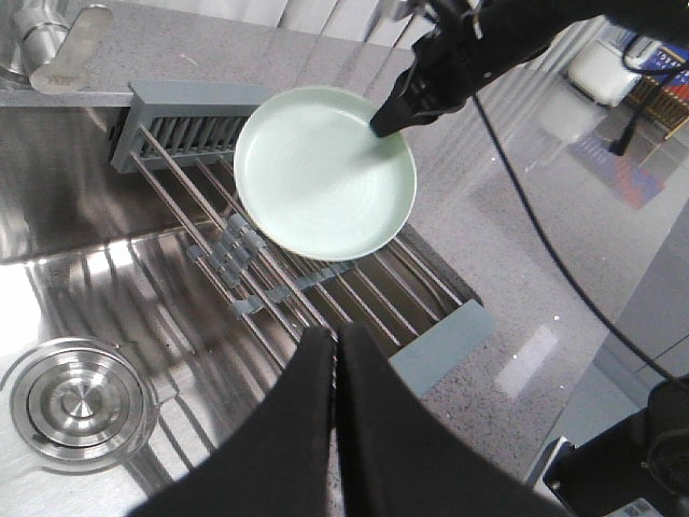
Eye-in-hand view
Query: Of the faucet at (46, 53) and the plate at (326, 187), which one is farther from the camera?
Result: The plate, by depth.
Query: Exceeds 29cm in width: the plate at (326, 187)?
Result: No.
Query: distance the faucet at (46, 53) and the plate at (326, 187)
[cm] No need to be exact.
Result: The distance is about 25cm.
